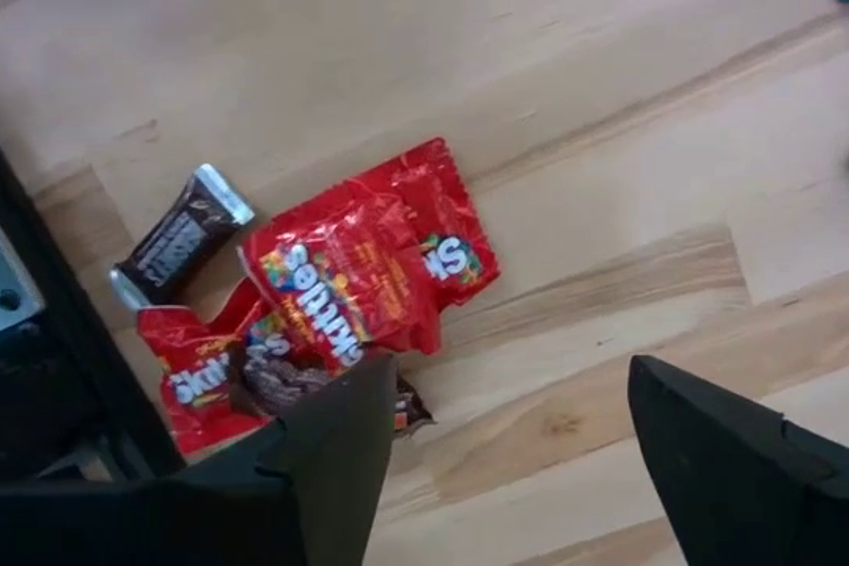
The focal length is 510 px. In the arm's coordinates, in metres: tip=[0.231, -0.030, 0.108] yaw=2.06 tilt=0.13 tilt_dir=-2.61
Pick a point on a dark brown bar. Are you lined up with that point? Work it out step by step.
Dark brown bar: pixel (181, 236)
Going straight down, the gripper lands at: (494, 276)
Gap right in the image ~ -0.133 m
Gap up in the image ~ 0.018 m
Image right, in the arm's axes = (cos(yaw), sin(yaw)) = (cos(2.06), sin(2.06)) = (-0.470, 0.883)
Image up, in the arm's axes = (-sin(yaw), cos(yaw)) = (-0.883, -0.470)
Move = gap right * image right + gap up * image up = -0.133 * (-0.470, 0.883) + 0.018 * (-0.883, -0.470) = (0.047, -0.126) m
Target = tip + move = (0.231, -0.030) + (0.047, -0.126) = (0.278, -0.156) m
Length of the move = sqrt(0.047**2 + (-0.126)**2) = 0.134 m
Lined up (within 0.02 m)? 0.134 >= 0.02, so no
